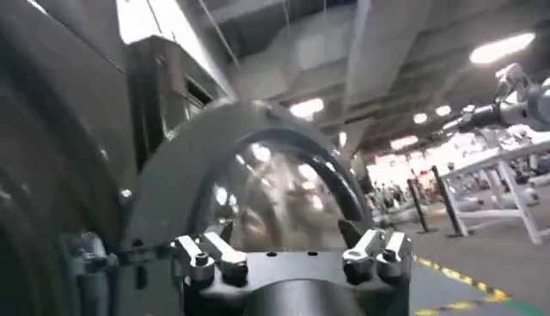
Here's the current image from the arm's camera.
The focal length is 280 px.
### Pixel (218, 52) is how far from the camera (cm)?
527.9

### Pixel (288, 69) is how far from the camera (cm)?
567.7

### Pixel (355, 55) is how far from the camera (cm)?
524.5

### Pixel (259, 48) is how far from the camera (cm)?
563.3

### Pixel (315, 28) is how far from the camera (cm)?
520.5

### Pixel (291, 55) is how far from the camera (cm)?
555.8

